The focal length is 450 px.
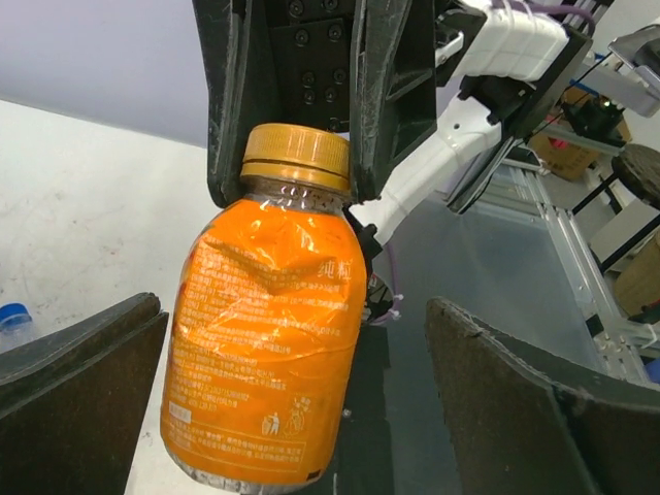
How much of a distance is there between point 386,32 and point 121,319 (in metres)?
0.12

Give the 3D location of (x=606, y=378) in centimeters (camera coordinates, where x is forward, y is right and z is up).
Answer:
(8.3, 5.1, -2.4)

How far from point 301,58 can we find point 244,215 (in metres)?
0.10

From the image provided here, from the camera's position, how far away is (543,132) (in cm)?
129.2

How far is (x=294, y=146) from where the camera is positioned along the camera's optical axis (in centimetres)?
14.0

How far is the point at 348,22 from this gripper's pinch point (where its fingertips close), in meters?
0.12

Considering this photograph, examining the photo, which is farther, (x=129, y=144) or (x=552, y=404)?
(x=129, y=144)

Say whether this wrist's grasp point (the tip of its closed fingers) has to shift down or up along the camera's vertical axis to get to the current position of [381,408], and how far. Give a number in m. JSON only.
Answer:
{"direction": "down", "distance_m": 0.183}

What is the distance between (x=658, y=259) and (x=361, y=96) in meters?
2.32

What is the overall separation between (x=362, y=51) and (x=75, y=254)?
1.788ft

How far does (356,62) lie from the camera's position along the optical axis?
0.15m

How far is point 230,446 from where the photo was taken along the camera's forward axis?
0.12 meters

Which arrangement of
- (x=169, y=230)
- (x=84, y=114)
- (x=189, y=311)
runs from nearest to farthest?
(x=189, y=311), (x=169, y=230), (x=84, y=114)

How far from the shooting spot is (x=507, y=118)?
0.52 m

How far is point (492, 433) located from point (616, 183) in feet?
9.70

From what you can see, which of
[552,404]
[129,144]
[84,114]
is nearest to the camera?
[552,404]

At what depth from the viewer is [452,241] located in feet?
2.67

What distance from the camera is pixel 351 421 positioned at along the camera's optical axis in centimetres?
53.5

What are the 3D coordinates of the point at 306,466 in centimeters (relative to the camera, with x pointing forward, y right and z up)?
(13.0, -0.7, -6.4)

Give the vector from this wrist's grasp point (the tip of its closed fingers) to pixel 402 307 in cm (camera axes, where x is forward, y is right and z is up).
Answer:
(52.8, 12.1, -7.2)

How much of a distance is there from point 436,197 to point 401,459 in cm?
51.8

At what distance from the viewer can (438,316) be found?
13.4 centimetres

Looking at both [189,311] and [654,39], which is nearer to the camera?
[189,311]

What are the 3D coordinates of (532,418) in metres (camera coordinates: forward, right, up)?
(0.078, 0.035, -0.029)

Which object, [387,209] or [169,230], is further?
[169,230]

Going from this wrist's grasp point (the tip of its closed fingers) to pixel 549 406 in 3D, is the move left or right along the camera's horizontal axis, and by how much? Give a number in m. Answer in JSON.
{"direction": "right", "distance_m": 0.048}

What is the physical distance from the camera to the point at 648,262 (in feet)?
6.60
